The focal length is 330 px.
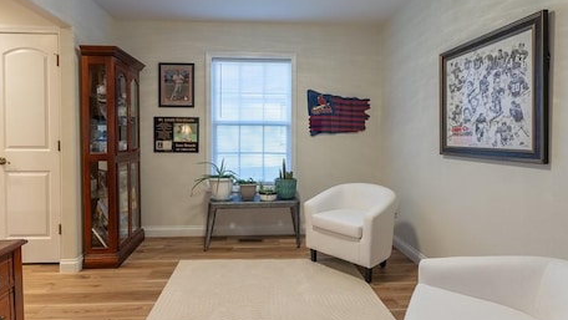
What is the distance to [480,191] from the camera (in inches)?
93.1

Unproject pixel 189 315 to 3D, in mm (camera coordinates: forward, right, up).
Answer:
(2209, -620, -1016)

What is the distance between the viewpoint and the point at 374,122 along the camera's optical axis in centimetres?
400

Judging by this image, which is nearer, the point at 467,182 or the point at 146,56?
the point at 467,182

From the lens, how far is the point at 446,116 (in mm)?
2669

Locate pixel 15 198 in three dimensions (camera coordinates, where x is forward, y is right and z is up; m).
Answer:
(2.87, -2.39, -0.34)

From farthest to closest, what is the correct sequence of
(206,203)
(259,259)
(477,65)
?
1. (206,203)
2. (259,259)
3. (477,65)

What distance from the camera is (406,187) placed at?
3.42 m

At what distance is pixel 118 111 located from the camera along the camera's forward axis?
3.02 metres

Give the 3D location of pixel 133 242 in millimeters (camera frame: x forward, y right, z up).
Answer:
(3395, -1548, -839)

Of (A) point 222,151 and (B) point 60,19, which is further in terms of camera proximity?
(A) point 222,151

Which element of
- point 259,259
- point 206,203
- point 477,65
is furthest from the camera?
point 206,203

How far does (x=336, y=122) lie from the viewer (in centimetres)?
391

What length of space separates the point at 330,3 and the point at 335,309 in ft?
8.76

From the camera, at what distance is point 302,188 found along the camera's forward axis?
397 cm

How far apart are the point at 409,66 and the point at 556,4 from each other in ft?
5.16

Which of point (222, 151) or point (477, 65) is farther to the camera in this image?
point (222, 151)

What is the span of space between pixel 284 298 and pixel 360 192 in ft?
4.25

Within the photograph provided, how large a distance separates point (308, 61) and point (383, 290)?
252cm

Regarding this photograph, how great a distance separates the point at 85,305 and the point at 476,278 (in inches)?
97.1

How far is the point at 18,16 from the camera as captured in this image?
2.57 m

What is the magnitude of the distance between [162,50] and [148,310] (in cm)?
270

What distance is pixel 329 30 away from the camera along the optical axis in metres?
3.84
